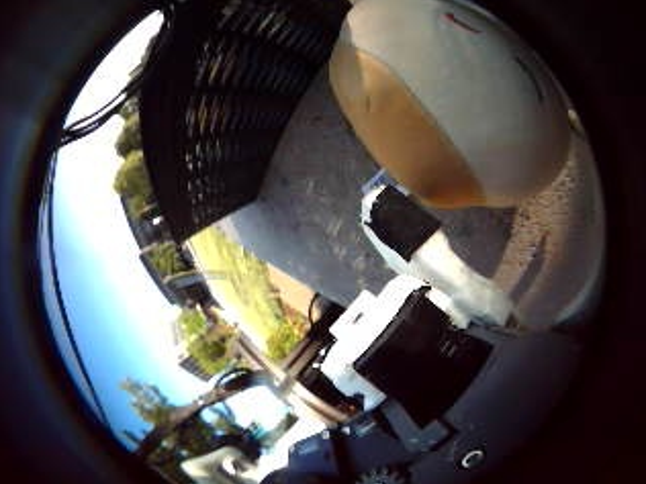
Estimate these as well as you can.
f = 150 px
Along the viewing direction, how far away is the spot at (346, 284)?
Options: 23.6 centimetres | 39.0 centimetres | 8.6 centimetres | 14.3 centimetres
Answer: 23.6 centimetres
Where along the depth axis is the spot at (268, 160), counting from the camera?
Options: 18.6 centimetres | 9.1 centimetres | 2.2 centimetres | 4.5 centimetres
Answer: 18.6 centimetres
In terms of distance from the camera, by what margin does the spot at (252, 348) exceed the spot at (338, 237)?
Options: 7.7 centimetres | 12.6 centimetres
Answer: 12.6 centimetres
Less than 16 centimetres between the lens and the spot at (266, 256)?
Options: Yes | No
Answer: No
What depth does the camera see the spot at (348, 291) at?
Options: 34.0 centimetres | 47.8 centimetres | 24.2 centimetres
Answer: 24.2 centimetres
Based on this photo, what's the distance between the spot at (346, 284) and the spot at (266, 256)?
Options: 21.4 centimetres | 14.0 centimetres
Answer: 21.4 centimetres
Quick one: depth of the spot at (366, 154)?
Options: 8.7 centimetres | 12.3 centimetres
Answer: 12.3 centimetres
